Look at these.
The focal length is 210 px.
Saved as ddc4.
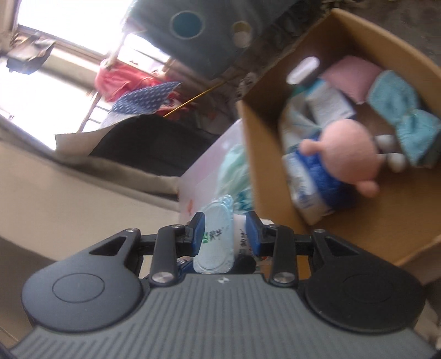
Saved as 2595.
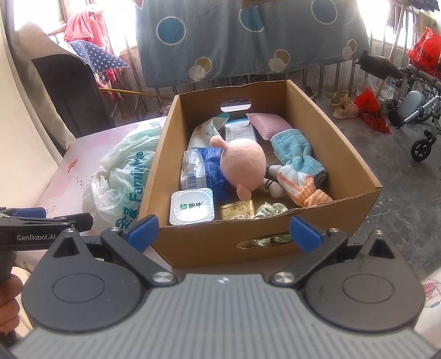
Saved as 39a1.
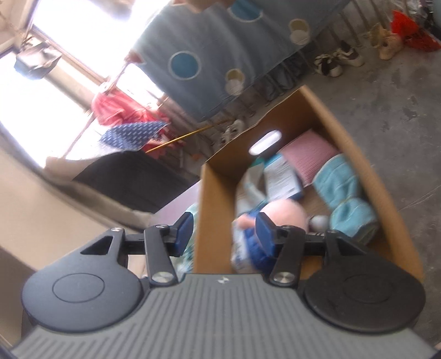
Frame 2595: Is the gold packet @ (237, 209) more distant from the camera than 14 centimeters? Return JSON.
{"answer": true}
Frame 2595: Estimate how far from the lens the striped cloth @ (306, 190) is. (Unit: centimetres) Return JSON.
{"answer_cm": 29.9}
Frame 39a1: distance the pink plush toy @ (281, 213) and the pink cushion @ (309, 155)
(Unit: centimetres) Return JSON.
{"answer_cm": 13.4}
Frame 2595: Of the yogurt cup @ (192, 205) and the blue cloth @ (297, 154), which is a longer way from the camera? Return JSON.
{"answer": "blue cloth"}
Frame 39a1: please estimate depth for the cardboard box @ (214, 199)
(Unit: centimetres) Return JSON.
{"answer_cm": 43.7}
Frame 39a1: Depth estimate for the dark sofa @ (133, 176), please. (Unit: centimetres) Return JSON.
{"answer_cm": 97.1}
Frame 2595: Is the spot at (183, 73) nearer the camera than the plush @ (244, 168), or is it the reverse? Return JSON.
{"answer": "plush @ (244, 168)"}
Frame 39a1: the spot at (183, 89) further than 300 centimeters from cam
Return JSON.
{"answer": false}
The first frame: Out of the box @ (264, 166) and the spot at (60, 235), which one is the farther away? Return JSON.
{"answer": "spot at (60, 235)"}
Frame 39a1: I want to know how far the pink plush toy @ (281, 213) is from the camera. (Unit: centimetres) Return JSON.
{"answer_cm": 29.7}
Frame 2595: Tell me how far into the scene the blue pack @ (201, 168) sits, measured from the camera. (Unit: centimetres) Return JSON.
{"answer_cm": 36.2}
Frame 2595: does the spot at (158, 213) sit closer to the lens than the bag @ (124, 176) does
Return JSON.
{"answer": true}
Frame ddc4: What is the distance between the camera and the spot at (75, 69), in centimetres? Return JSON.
{"answer_cm": 138.3}
